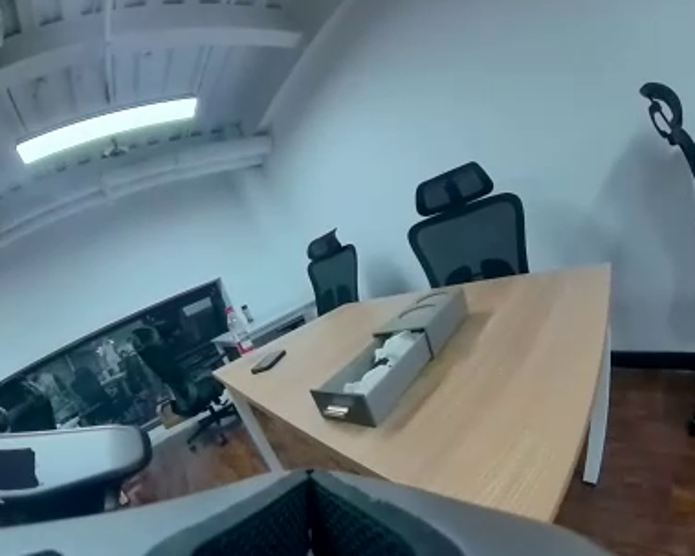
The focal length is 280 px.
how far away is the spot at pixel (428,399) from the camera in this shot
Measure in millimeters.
365 mm
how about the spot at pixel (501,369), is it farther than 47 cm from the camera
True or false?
False
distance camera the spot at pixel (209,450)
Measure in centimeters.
177.2 cm
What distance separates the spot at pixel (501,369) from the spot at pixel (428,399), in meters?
0.117 m
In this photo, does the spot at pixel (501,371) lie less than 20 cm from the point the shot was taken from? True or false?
False
